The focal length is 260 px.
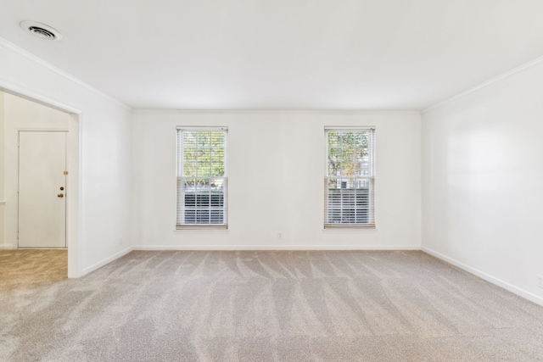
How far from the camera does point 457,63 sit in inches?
114

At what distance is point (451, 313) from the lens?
8.51 feet

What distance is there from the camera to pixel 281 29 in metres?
2.25

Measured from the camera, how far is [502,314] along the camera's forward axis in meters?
2.58

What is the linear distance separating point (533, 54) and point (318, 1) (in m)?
2.51

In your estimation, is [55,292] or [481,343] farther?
[55,292]

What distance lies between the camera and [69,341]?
84.1 inches

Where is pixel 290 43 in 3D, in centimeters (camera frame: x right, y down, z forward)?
(18, -130, 249)

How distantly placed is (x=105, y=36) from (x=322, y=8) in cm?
193

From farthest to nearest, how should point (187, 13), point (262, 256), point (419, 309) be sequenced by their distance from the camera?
point (262, 256) → point (419, 309) → point (187, 13)

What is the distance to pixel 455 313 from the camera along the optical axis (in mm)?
2594

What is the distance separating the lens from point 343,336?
2.20 meters

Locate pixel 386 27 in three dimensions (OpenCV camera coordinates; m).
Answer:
(0.97, -1.29, 2.22)

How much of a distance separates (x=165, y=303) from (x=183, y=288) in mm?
399

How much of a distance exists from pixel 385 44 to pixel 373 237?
11.7 feet

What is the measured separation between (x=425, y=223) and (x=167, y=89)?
4946 mm

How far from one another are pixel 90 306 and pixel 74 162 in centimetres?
196

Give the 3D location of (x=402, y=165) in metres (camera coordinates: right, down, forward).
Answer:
(2.49, -0.29, 5.01)

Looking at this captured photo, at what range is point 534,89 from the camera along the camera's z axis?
2.91 m

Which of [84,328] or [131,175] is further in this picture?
[131,175]

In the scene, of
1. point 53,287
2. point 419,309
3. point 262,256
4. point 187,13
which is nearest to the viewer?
point 187,13

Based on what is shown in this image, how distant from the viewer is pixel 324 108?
4762 mm

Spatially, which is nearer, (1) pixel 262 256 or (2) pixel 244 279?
(2) pixel 244 279
